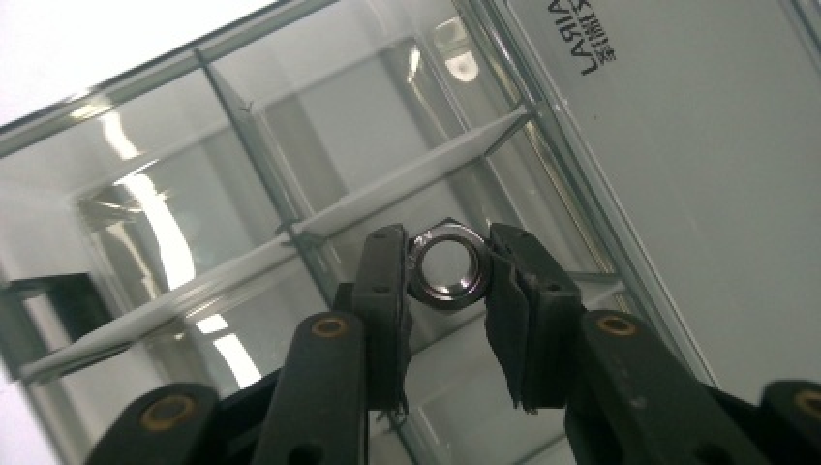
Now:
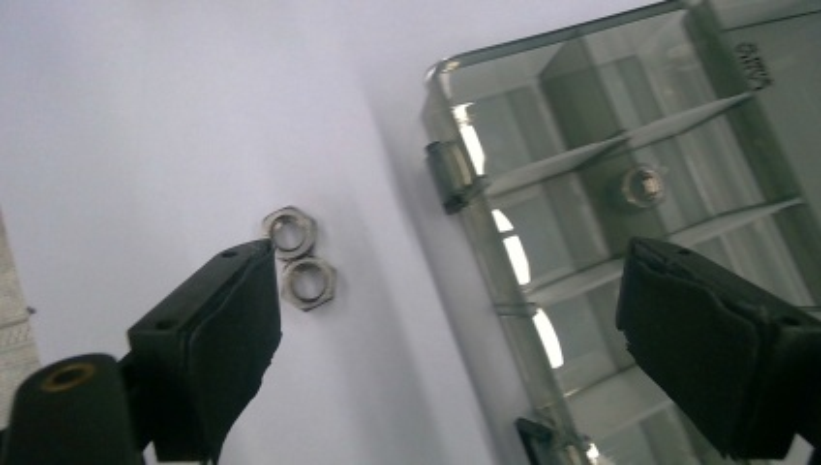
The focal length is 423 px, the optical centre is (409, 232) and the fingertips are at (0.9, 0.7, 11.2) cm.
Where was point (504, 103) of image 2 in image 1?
[202, 158]
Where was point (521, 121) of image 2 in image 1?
[232, 180]
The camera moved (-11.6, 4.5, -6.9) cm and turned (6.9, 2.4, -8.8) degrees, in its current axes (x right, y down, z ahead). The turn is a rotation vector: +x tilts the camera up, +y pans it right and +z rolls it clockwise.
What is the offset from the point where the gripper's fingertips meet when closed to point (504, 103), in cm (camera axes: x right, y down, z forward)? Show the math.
In image 1: (202, 158)
Lens distortion: small
Corrected for the turn = (202, 158) rotated by (-6.9, -2.4, 8.8) degrees = (194, 176)
Parallax in x = 194 - 504 = -310 px
Pixels from centre = 194 - 409 = -215 px
Depth = (focal length × move right - pixels from centre × move ahead) / parallax = (423 × (-11.6) - (-215) × (-6.9)) / (-310) = (-4906.8 - 1483.5) / (-310) = -6390.3 / (-310) = 20.6 cm
Right of the camera = (x - centre x) × depth / focal length = (504 - 409) × 20.6 / 423 = 4.6 cm
Down from the camera = (y - centre y) × depth / focal length = (103 - 232) × 20.6 / 423 = -6.3 cm
Offset = (right, down, depth) - fingertips = (4.6, -6.3, 20.6) - (0.9, 0.7, 11.2) = (3.7, -7.0, 9.4) cm
Would closing now pinch that exact spot? no
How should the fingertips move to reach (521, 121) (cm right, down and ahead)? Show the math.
In image 1: (232, 180)
Lens distortion: small
Corrected for the turn = (232, 180) rotated by (-6.9, -2.4, 8.8) degrees = (219, 203)
Parallax in x = 219 - 521 = -302 px
Pixels from centre = 219 - 409 = -190 px
Depth = (focal length × move right - pixels from centre × move ahead) / parallax = (423 × (-11.6) - (-190) × (-6.9)) / (-302) = (-4906.8 - 1311) / (-302) = -6217.8 / (-302) = 20.6 cm
Right of the camera = (x - centre x) × depth / focal length = (521 - 409) × 20.6 / 423 = 5.5 cm
Down from the camera = (y - centre y) × depth / focal length = (121 - 232) × 20.6 / 423 = -5.4 cm
Offset = (right, down, depth) - fingertips = (5.5, -5.4, 20.6) - (0.9, 0.7, 11.2) = (4.6, -6.1, 9.4) cm
Would closing now pinch that exact spot? no
